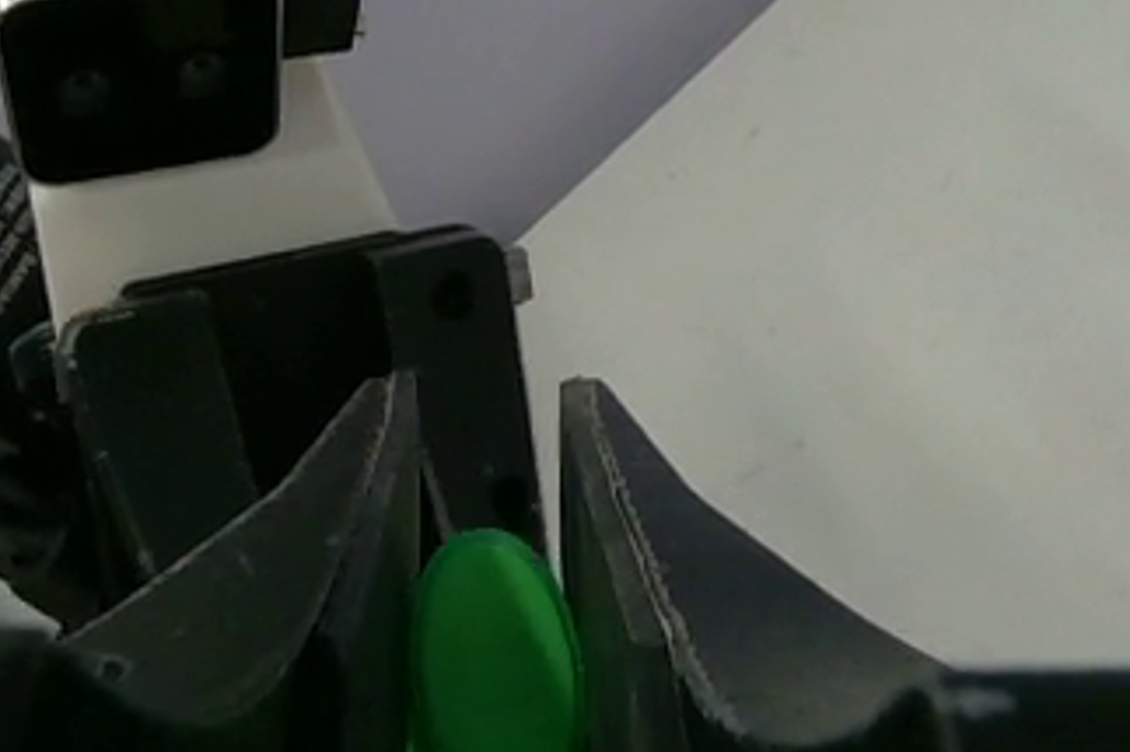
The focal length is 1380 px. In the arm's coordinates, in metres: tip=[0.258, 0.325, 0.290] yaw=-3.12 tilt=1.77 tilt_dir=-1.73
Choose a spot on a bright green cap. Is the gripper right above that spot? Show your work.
Bright green cap: at (495, 732)
Spot straight below the gripper: below the image
Gap right in the image ~ -0.001 m
Gap up in the image ~ -0.045 m (measured in the arm's xy plane; from this camera angle, the point appears above the landing spot)
Image right, in the arm's axes = (cos(yaw), sin(yaw)) = (cos(-3.12), sin(-3.12)) = (-1.000, -0.022)
Image up, in the arm's axes = (-sin(yaw), cos(yaw)) = (0.022, -1.000)
Move = gap right * image right + gap up * image up = -0.001 * (-1.000, -0.022) + (-0.045) * (0.022, -1.000) = (0.000, 0.045) m
New position = tip + move = (0.258, 0.325) + (0.000, 0.045) = (0.258, 0.370) m
Distance to move = sqrt(0.000**2 + 0.045**2) = 0.045 m
Lined up (within 0.02 m)? 0.045 >= 0.02, so no
